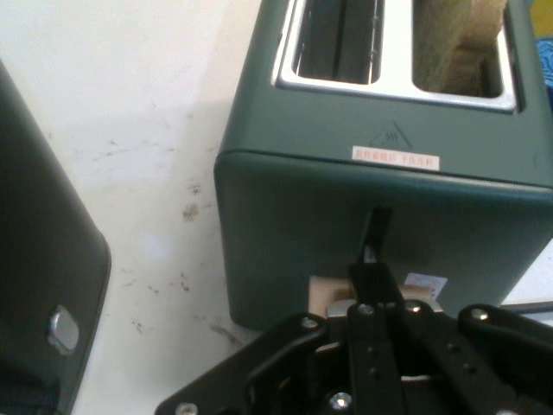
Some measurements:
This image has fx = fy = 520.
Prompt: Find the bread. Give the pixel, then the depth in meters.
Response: (467,44), 0.217m

